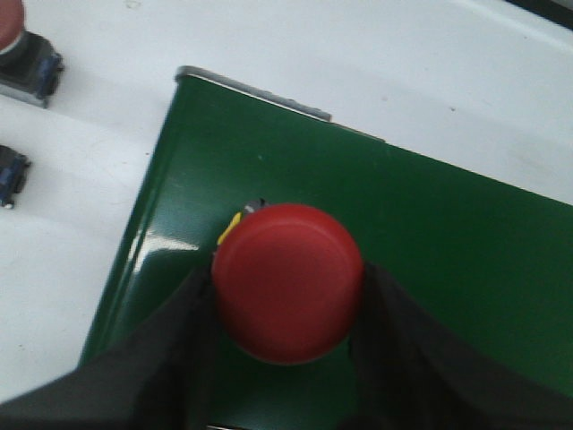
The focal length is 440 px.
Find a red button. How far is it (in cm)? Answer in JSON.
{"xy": [287, 266], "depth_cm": 11.4}
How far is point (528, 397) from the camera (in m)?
0.064
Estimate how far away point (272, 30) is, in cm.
30.5
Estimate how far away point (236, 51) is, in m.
0.297
